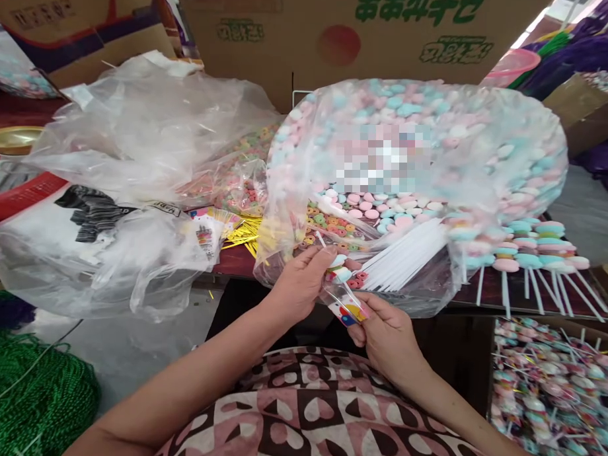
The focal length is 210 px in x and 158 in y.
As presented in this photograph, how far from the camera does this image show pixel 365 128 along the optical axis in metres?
0.390

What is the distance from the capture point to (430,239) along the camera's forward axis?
347mm

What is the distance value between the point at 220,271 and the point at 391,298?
0.271 meters

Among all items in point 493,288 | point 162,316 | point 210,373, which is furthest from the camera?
point 493,288

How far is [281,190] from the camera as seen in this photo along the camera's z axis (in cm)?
37.8

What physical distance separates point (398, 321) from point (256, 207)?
30.4cm

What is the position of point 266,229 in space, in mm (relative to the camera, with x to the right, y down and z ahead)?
(-68, 4, 355)

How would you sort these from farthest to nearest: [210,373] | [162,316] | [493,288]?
[493,288], [162,316], [210,373]

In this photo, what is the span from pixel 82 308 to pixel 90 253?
4.29 inches

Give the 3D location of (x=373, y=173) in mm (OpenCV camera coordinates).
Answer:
(123, -129, 382)

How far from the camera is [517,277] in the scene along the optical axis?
363 millimetres

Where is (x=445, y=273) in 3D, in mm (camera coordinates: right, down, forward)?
(228, 97, 351)

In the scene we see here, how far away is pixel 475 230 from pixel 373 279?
0.616 ft

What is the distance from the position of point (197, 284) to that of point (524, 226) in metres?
1.006

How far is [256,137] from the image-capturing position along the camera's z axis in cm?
45.2

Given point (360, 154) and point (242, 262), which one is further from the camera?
point (360, 154)

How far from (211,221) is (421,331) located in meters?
0.902

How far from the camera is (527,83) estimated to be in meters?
1.618

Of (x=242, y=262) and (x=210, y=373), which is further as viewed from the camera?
(x=242, y=262)

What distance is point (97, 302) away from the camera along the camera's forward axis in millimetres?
269

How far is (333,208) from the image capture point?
0.390 metres

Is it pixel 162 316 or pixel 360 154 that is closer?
pixel 162 316

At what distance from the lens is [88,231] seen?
0.302 metres
